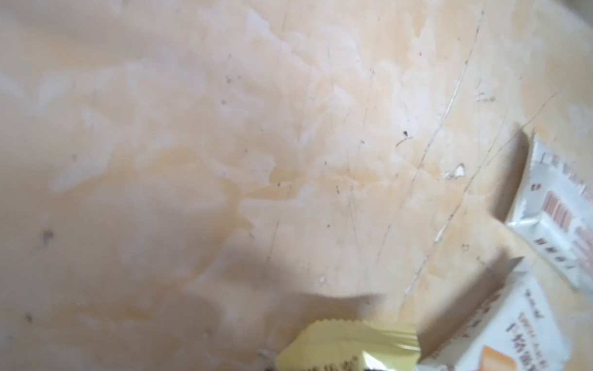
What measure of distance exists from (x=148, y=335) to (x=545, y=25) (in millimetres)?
263

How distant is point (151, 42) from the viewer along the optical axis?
120mm

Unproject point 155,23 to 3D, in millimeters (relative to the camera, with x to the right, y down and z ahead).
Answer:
(-49, -53, 122)

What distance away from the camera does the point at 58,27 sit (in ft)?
0.367

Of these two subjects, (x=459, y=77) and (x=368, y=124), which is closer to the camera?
(x=368, y=124)

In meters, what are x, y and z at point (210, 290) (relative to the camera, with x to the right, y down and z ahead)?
(-0.029, 0.035, 0.113)

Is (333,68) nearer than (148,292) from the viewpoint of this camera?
No

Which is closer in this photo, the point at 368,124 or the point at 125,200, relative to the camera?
the point at 125,200

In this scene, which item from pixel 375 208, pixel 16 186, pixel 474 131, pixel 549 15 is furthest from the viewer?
pixel 549 15

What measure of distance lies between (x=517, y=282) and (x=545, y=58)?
0.135 meters

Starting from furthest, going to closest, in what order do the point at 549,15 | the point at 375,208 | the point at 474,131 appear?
the point at 549,15 → the point at 474,131 → the point at 375,208

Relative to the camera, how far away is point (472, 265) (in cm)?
15.2

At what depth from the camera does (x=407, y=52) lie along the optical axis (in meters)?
0.159

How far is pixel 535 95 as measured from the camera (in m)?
0.187

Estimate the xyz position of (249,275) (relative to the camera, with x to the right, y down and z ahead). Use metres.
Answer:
(-0.016, 0.031, 0.118)

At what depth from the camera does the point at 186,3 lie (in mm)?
127

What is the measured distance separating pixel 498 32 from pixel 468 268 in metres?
0.127

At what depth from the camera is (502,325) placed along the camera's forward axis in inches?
5.29

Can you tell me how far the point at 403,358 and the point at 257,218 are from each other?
67 millimetres

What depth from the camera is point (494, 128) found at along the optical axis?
0.171m

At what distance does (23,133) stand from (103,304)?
5.4cm

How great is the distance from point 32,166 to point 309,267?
0.094 metres

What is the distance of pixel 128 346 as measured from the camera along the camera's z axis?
0.103 metres
